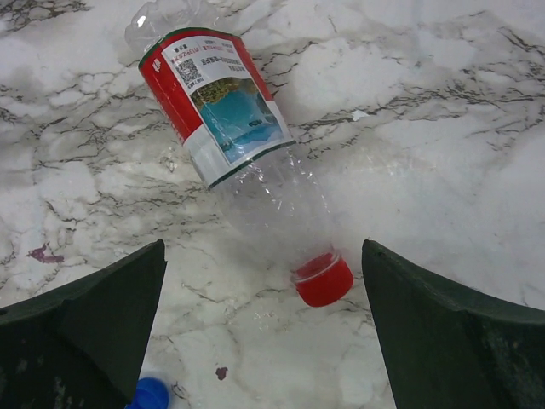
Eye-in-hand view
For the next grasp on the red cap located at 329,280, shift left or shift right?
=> right
